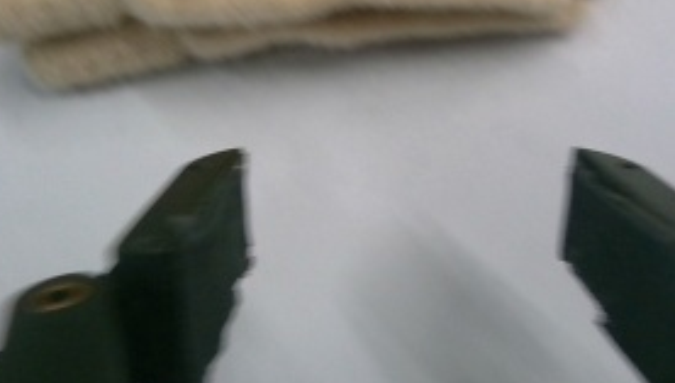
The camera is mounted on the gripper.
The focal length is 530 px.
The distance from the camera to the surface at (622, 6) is 18 centimetres.
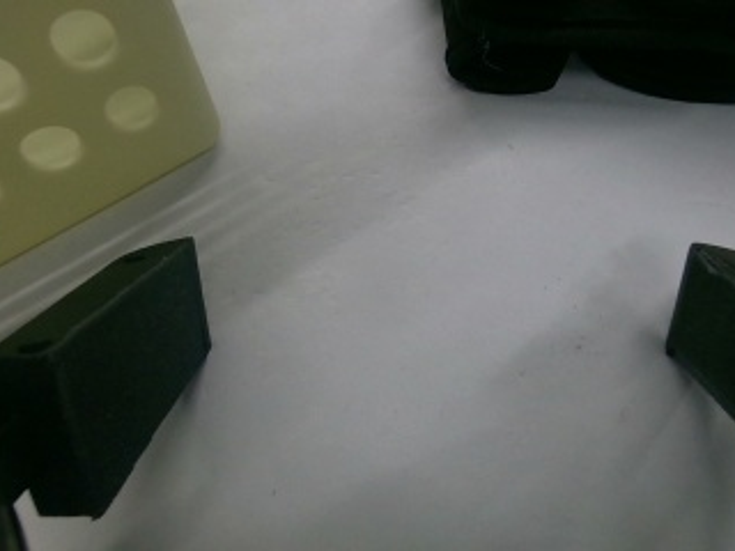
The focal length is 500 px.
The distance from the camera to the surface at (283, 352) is 10 centimetres.
